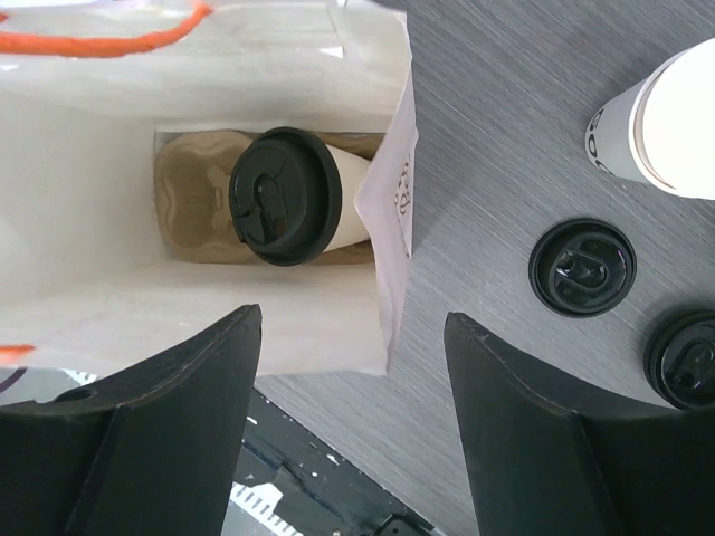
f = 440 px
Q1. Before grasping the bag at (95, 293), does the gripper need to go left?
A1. yep

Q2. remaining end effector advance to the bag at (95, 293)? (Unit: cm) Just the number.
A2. 8.0

